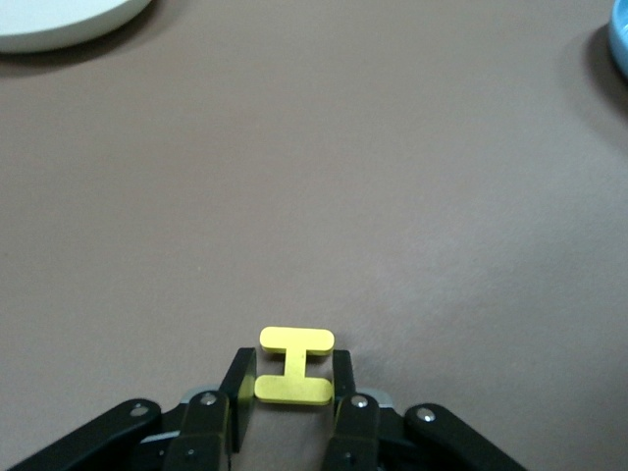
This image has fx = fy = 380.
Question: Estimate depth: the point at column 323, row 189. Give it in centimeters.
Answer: 21.8 cm

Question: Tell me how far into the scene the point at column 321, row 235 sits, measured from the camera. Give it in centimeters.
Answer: 20.3 cm

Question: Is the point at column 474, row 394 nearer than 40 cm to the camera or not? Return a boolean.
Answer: true

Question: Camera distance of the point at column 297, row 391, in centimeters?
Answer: 14.8 cm

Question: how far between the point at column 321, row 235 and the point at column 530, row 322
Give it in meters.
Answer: 0.110 m

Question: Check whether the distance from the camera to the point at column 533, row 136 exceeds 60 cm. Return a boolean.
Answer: false

